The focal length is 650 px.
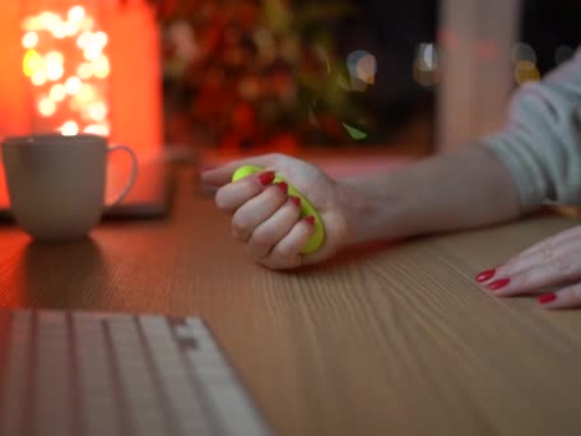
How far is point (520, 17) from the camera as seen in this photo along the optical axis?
78.9 inches

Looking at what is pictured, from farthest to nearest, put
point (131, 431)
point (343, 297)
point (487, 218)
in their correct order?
point (487, 218) → point (343, 297) → point (131, 431)

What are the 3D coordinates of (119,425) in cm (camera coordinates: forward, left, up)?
(30, 8, -10)

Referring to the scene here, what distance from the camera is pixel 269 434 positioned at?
0.29m

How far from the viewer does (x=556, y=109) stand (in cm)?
80

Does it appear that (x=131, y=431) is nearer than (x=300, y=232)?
Yes

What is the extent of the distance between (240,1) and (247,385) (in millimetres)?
1234

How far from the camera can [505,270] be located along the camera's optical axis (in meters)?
0.58

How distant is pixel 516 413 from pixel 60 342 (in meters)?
0.27

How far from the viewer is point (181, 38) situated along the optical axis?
1.73 meters

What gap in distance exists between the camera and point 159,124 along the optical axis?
1606mm

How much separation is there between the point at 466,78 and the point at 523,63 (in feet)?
0.62

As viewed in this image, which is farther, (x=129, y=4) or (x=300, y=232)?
(x=129, y=4)

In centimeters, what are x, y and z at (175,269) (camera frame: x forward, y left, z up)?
(65, 12, -5)

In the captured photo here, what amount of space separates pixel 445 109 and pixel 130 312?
5.63 ft

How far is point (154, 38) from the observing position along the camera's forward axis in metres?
1.57

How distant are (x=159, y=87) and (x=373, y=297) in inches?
48.4

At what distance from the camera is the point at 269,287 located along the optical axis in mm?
589

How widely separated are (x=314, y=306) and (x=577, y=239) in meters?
0.23

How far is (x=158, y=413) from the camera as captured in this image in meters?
0.31

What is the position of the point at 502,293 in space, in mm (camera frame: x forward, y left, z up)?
(559, -180, -64)

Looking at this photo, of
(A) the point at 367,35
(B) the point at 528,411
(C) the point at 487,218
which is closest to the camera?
(B) the point at 528,411

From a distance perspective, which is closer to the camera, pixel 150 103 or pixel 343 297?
pixel 343 297
